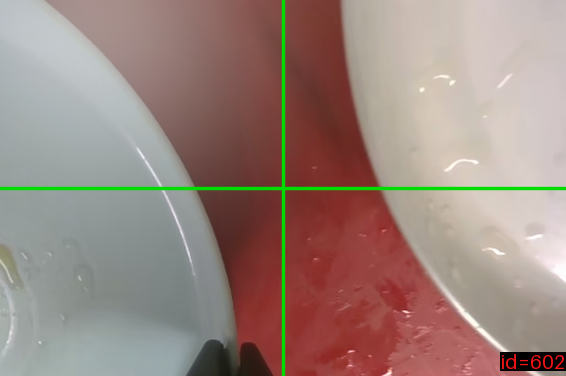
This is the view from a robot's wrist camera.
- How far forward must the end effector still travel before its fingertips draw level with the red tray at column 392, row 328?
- 1.0 cm.
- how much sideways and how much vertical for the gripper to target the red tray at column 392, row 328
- 4.3 cm to the right, 0.2 cm up.
